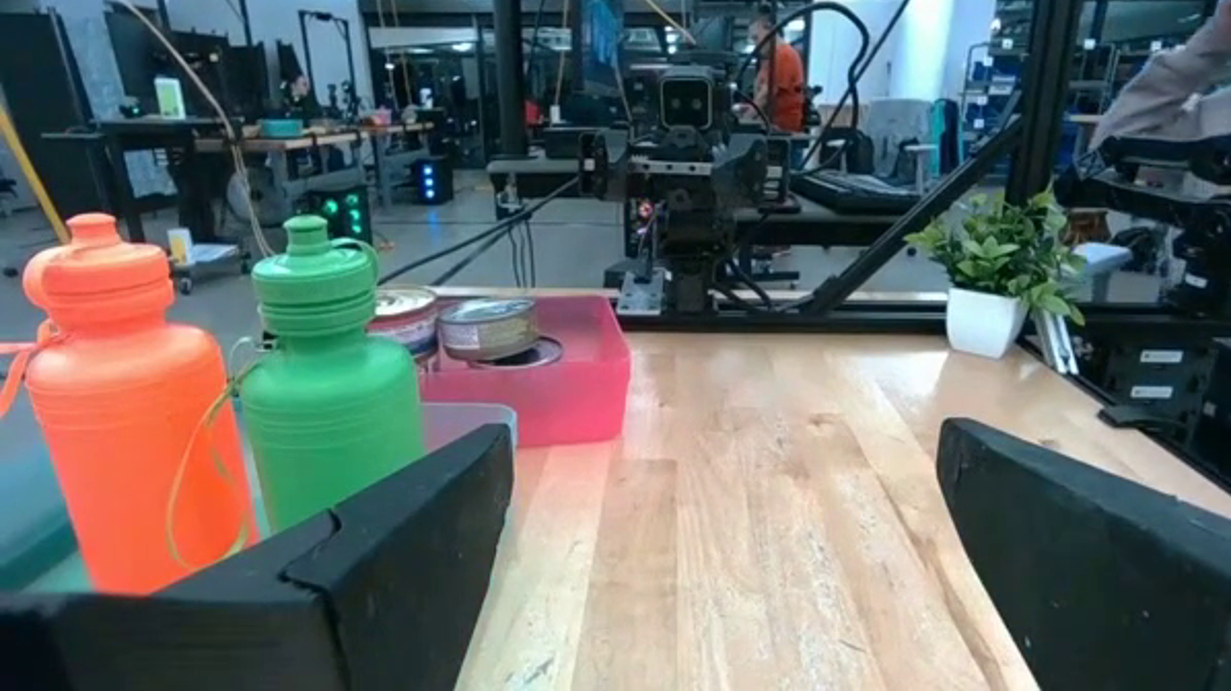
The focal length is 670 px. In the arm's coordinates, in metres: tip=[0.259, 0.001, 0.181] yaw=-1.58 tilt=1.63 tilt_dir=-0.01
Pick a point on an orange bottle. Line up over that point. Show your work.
Orange bottle: at (126, 369)
Spot straight below the gripper: below the picture
Error right in the picture ≈ -0.245 m
Error up in the picture ≈ 0.170 m
Picture right, in the arm's axes = (cos(yaw), sin(yaw)) = (cos(-1.58), sin(-1.58)) = (-0.009, -1.000)
Picture up, in the arm's axes = (-sin(yaw), cos(yaw)) = (1.000, -0.009)
Move = error right × picture right + error up × picture up = -0.245 × (-0.009, -1.000) + 0.170 × (1.000, -0.009) = (0.172, 0.243) m
Goal = tip + move = (0.259, 0.001) + (0.172, 0.243) = (0.431, 0.244) m
Length of the move = √(0.172² + 0.243²) = 0.298 m
Lined up before the move (within 0.02 m)? 0.298 ≥ 0.02, so no
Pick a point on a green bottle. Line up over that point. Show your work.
Green bottle: at (326, 391)
Spot straight below the gripper: below the picture
Error right in the picture ≈ -0.148 m
Error up in the picture ≈ 0.152 m
Picture right, in the arm's axes = (cos(yaw), sin(yaw)) = (cos(-1.58), sin(-1.58)) = (-0.009, -1.000)
Picture up, in the arm's axes = (-sin(yaw), cos(yaw)) = (1.000, -0.009)
Move = error right × picture right + error up × picture up = -0.148 × (-0.009, -1.000) + 0.152 × (1.000, -0.009) = (0.153, 0.147) m
Goal = tip + move = (0.259, 0.001) + (0.153, 0.147) = (0.412, 0.148) m
Length of the move = √(0.153² + 0.147²) = 0.212 m
Lined up before the move (within 0.02 m)? 0.212 ≥ 0.02, so no
